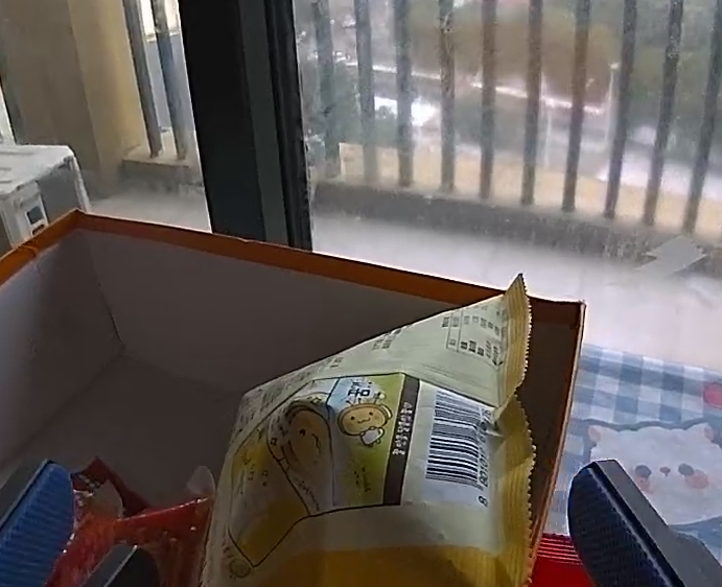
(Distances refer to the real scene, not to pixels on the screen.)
The spot at (63, 450) and the spot at (701, 473): distance?
Answer: About 14.2 inches
The spot at (378, 134) and the spot at (250, 453): distance?
Answer: About 18.4 inches
The spot at (67, 3) and the spot at (235, 341): distance?
Answer: About 85.0 inches
